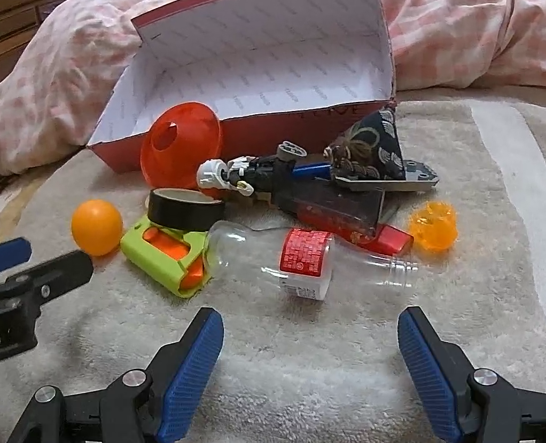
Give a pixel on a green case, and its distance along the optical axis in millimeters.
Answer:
(162, 253), 179 millimeters

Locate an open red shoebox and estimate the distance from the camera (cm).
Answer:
(253, 131), 23.6 cm

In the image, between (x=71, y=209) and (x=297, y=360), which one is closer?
(x=297, y=360)

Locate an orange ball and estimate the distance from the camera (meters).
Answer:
(96, 227), 0.199 meters

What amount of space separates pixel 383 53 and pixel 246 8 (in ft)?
0.503

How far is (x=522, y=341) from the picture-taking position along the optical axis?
4.07 inches

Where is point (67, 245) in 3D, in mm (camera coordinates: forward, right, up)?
(242, -179, -19)

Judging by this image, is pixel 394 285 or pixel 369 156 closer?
pixel 394 285

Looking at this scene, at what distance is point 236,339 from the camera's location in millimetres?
146

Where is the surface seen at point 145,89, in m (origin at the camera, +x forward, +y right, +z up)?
(0.359, -0.160, 0.161)

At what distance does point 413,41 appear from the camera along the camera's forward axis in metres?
0.269

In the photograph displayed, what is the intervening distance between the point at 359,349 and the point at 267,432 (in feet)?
0.171

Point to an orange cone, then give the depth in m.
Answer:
(181, 147), 0.213 m

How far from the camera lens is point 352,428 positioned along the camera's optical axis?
0.099 m

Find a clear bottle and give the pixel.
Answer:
(306, 261)

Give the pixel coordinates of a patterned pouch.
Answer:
[373, 152]

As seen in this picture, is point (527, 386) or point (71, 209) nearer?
point (527, 386)

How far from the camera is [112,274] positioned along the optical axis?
0.200 meters

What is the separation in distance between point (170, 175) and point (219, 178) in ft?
0.153

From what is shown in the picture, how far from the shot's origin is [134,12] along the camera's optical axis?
36.9 cm

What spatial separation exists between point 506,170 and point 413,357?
0.172m

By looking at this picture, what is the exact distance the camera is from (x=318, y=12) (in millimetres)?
291

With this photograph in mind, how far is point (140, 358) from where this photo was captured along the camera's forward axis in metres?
0.146
